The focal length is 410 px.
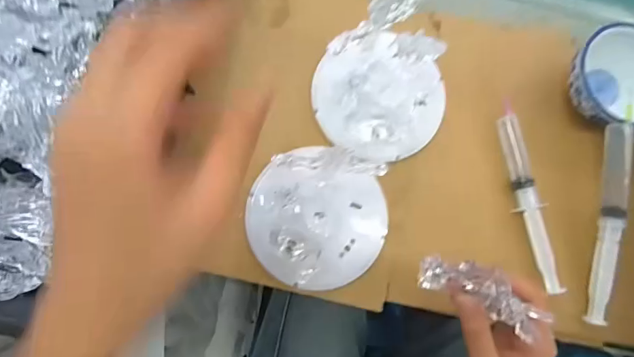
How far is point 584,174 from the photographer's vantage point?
0.41 meters

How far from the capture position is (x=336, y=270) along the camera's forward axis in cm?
37.4

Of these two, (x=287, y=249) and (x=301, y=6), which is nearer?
(x=287, y=249)

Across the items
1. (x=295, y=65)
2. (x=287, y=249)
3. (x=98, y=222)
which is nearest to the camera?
(x=98, y=222)

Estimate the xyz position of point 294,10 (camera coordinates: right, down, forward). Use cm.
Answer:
(-2.2, -17.0, 41.0)

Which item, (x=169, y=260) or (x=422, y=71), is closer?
(x=169, y=260)

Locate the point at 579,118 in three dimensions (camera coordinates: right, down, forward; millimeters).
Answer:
(262, -60, 406)

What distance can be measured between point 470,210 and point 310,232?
0.16 m

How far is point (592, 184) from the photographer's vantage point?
403 mm

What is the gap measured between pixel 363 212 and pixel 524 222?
0.16m

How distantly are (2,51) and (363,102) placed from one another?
30.1cm

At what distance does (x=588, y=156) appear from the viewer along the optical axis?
404 millimetres

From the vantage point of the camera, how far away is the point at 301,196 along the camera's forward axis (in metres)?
0.37

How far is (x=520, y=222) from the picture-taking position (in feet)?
1.29

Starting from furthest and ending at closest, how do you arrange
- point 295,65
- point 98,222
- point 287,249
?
1. point 295,65
2. point 287,249
3. point 98,222

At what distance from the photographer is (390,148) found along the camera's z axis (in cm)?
39.6

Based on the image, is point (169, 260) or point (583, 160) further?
point (583, 160)

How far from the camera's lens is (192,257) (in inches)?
6.19

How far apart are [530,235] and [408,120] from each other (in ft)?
0.53

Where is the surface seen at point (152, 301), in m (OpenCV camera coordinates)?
(-0.062, 0.046, 0.151)

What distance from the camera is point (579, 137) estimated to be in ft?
1.34

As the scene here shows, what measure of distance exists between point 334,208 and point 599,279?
0.26 metres

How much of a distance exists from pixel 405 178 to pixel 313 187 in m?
0.09
